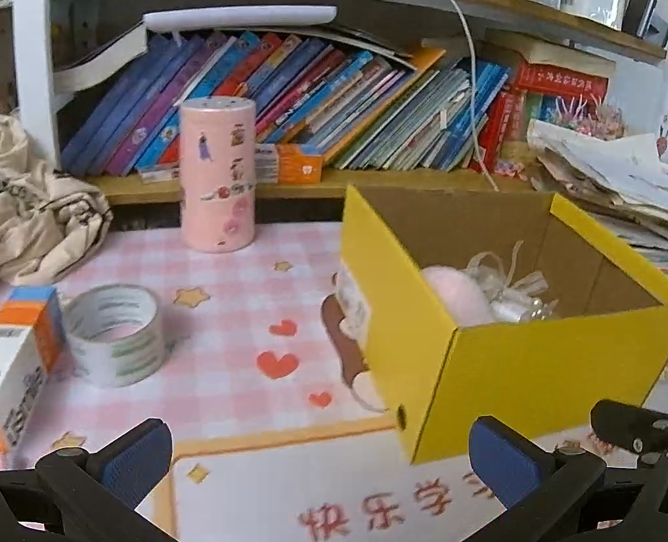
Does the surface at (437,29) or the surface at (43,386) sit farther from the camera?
surface at (437,29)

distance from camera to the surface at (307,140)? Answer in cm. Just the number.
67.4

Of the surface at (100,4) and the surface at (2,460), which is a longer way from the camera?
surface at (100,4)

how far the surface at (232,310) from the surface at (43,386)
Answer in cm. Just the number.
18.7

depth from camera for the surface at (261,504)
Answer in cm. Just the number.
27.6

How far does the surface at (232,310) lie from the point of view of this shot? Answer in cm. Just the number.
45.0

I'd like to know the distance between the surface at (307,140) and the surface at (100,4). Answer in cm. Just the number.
42.4

